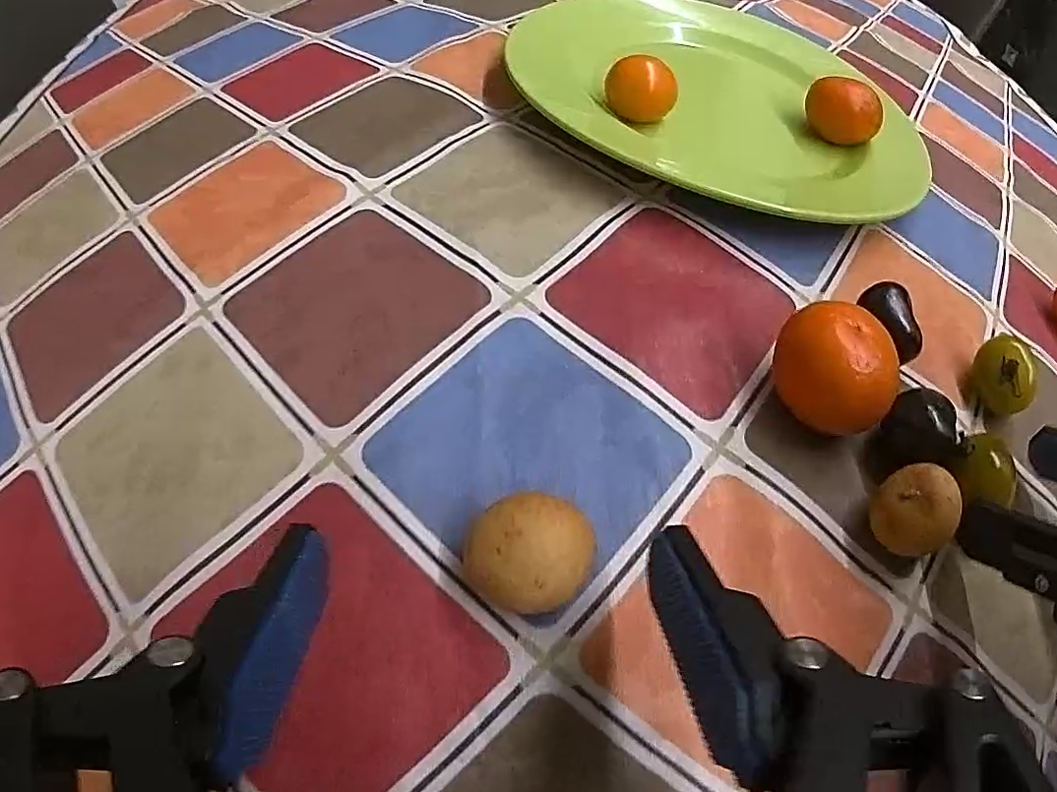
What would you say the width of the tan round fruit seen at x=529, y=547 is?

~0.027 m

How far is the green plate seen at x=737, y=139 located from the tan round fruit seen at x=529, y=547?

~0.217 m

